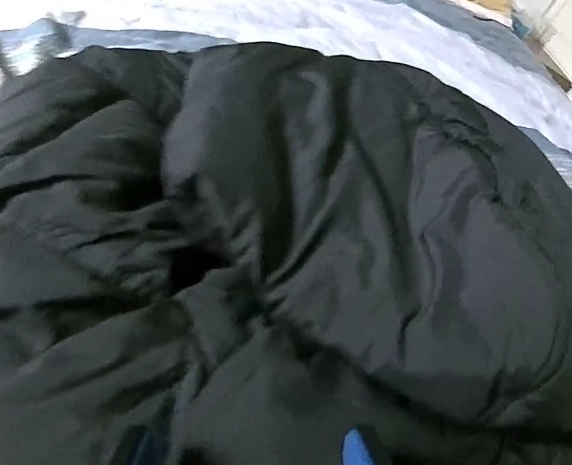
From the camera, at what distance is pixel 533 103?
29.42 inches

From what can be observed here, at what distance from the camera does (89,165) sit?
17.5cm

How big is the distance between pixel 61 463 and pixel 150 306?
0.062 m

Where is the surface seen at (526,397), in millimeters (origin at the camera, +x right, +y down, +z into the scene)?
(89, 55, 140)

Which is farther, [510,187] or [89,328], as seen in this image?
[510,187]

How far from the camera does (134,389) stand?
0.428 ft

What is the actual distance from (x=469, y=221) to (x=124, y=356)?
13.7 cm

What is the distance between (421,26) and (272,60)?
0.635 meters

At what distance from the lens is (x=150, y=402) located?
0.426ft

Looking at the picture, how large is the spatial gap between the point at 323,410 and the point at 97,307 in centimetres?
8.6

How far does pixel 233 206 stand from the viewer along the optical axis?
0.165 m

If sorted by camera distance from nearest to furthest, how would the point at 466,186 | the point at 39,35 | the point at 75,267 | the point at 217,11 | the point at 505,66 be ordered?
the point at 75,267 < the point at 466,186 < the point at 39,35 < the point at 217,11 < the point at 505,66

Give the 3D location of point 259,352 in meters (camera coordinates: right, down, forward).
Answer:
(-0.009, 0.040, 0.146)

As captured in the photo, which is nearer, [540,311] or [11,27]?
[540,311]

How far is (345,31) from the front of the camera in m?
0.592

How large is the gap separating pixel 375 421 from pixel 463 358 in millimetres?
37

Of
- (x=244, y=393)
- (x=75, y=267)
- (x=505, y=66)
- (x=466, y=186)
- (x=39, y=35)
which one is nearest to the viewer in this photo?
(x=244, y=393)

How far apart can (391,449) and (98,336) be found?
0.105m

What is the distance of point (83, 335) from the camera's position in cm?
13.5

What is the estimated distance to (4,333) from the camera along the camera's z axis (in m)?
0.133

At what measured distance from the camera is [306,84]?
221mm

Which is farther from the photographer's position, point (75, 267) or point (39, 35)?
point (39, 35)

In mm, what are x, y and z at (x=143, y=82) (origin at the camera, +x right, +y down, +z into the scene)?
(-89, -100, 271)
